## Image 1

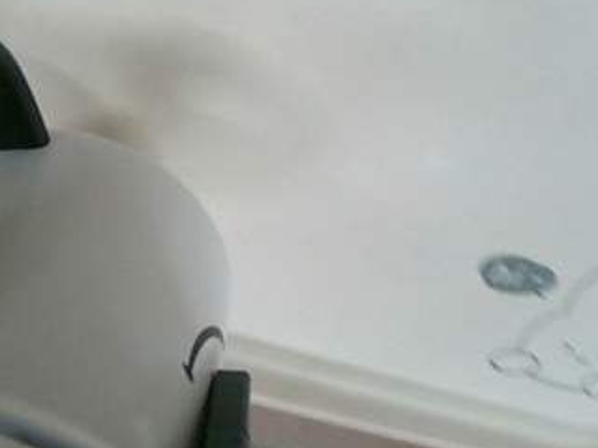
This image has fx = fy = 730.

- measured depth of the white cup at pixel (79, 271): 0.126 m
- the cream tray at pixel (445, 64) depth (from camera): 0.200 m
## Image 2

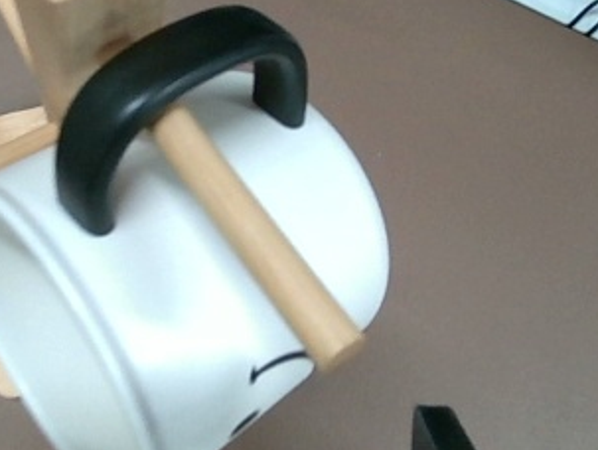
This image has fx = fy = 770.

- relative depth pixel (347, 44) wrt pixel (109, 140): 0.369 m
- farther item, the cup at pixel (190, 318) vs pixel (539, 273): pixel (539, 273)
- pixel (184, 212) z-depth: 0.165 m
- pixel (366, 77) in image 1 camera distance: 0.201 m
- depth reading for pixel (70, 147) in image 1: 0.155 m
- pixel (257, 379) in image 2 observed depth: 0.177 m
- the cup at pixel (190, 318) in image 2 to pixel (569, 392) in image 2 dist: 0.400 m
